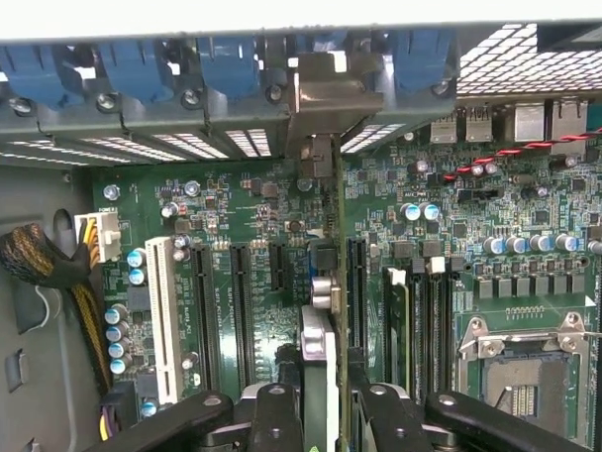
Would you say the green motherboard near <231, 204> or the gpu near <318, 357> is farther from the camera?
The green motherboard.
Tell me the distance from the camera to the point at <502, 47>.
About 11.4 cm.
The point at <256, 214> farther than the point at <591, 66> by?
About 6.9 cm.
